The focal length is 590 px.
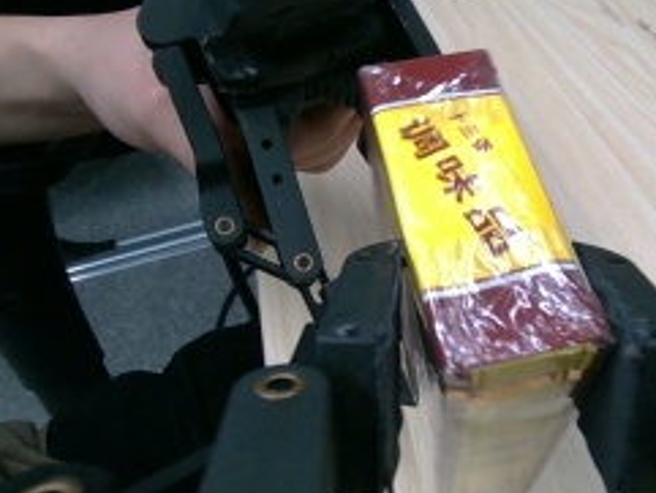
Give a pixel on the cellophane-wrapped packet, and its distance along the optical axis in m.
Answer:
(474, 230), 0.084 m

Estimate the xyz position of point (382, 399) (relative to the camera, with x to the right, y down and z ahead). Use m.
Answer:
(0.007, 0.019, 0.073)

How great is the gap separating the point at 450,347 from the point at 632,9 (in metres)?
0.39

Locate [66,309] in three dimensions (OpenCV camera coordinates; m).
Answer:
(-0.186, 0.045, 0.463)

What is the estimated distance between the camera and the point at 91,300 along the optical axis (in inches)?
47.53

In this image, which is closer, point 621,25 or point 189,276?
point 621,25

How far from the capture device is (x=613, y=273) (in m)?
0.08

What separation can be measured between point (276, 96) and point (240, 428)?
126mm

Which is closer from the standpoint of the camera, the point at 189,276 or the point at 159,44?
the point at 159,44

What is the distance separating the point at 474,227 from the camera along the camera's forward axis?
84 mm

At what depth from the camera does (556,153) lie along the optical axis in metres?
0.30

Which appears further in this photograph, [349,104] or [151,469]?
[151,469]

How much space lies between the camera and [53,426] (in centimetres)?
35.9

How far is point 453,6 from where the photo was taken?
42.6 cm

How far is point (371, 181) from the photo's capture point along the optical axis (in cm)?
31.6

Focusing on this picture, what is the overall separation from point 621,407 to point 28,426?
0.38m

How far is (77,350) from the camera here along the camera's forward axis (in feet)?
1.58

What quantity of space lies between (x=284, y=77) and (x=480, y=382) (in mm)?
117
